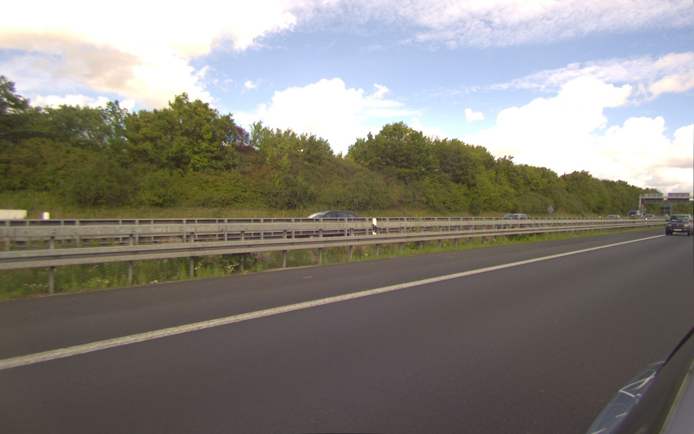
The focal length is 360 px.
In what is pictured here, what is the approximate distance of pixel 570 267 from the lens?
10152 millimetres

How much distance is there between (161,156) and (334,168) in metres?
20.8

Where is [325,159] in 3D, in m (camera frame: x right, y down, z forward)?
(-2.33, -7.03, 49.44)

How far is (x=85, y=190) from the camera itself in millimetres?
28737

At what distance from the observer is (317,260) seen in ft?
38.5

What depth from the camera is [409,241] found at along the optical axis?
655 inches

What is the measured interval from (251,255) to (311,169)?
36.6 meters

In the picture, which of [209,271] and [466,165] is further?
[466,165]

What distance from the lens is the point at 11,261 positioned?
6400 mm

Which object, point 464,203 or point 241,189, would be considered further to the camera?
point 464,203

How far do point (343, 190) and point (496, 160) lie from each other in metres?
39.7

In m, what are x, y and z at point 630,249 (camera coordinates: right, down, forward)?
(12.51, 1.52, 15.56)

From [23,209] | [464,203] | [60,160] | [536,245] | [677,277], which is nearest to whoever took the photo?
[677,277]

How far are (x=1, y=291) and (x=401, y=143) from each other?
49.9 metres

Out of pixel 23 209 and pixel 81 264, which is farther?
pixel 23 209

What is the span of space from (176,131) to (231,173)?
6.53 meters

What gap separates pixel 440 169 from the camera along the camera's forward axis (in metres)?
58.4

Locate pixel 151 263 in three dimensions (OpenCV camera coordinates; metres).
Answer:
(-4.66, 1.19, 8.74)

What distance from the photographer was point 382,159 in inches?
2180

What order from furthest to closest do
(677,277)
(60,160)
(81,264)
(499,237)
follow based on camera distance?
(60,160) > (499,237) > (677,277) > (81,264)

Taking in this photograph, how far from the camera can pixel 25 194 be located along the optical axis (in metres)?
28.9

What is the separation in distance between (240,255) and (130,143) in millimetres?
30573

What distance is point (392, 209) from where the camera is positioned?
48.1m
